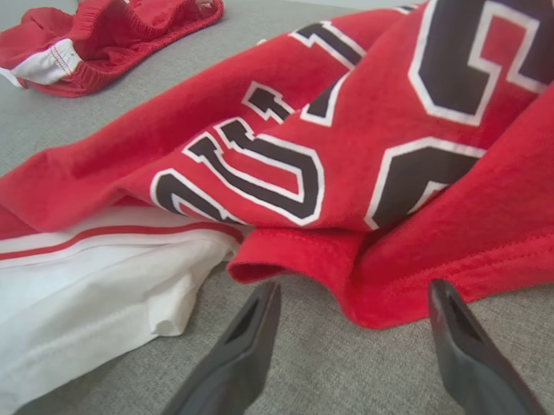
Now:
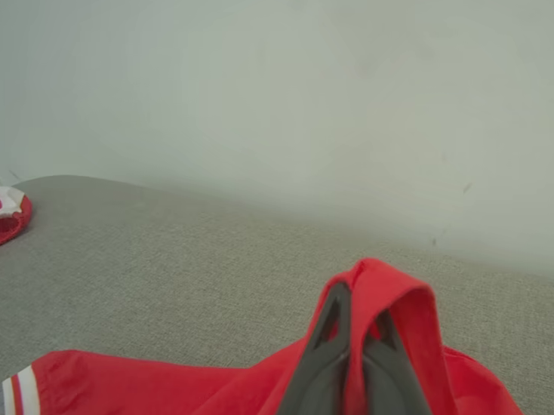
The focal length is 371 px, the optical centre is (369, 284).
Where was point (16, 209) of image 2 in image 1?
out of view
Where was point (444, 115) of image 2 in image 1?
out of view
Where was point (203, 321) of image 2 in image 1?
hidden
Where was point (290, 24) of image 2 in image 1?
out of view
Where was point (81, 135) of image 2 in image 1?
out of view
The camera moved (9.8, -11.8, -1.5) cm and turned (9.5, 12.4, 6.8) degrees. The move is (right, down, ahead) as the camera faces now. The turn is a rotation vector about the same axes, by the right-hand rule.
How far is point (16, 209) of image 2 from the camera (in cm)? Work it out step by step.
In image 1: out of view, so can't triangulate
Depth ≈ 36.0 cm
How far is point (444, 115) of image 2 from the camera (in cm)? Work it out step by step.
In image 1: out of view, so can't triangulate
Depth ≈ 38.5 cm
